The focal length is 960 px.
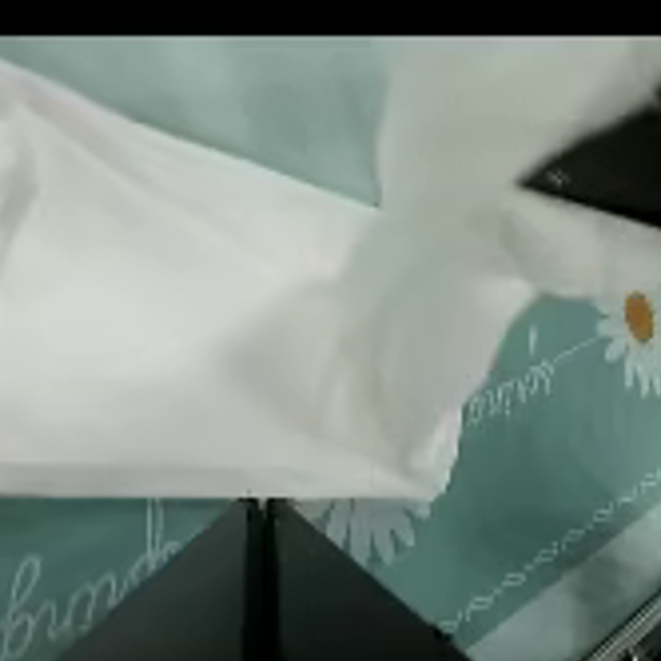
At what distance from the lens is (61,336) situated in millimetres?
414

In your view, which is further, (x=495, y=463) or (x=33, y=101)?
(x=495, y=463)

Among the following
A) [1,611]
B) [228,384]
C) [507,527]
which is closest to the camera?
[1,611]

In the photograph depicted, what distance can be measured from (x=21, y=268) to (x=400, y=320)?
0.725 feet

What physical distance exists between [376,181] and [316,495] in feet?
0.620

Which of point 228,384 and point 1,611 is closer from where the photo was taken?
point 1,611

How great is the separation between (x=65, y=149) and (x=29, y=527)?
170 mm

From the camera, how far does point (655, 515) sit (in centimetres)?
69.7

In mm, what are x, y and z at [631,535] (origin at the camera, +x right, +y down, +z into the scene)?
(209, 143, 672)

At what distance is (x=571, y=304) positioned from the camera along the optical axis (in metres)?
0.674

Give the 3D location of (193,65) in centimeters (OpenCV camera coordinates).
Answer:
(-7.0, -13.4, 49.0)

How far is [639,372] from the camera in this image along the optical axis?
2.348 ft

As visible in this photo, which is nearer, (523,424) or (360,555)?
(360,555)

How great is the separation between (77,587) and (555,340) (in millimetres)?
380

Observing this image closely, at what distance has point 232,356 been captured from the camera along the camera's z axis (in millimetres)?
472

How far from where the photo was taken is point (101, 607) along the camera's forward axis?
0.402m

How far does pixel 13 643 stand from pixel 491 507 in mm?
306

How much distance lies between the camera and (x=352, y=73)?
1.865 feet

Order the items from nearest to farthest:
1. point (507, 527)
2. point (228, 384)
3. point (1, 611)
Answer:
1. point (1, 611)
2. point (228, 384)
3. point (507, 527)

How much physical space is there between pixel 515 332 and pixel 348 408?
0.161m

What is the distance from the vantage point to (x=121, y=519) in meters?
0.417

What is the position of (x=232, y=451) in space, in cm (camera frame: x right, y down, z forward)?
(-4.7, 5.9, 46.2)

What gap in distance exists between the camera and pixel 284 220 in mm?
511
